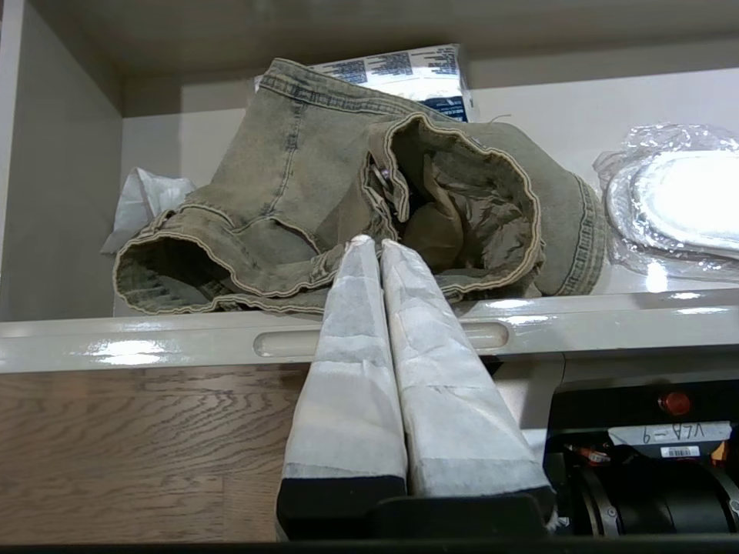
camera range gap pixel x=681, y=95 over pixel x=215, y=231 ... 17.9 centimetres
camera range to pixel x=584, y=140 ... 49.5 centimetres
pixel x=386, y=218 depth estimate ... 27.4 centimetres
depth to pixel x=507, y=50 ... 51.2 centimetres
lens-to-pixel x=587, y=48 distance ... 51.3 centimetres
